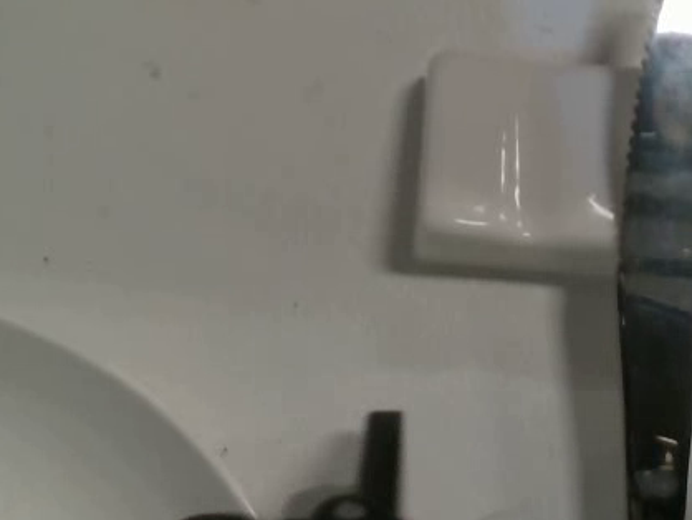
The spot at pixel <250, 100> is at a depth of 22.4 centimetres.
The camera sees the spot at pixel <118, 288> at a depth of 21.5 centimetres.
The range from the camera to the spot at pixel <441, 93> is 21.0 centimetres.
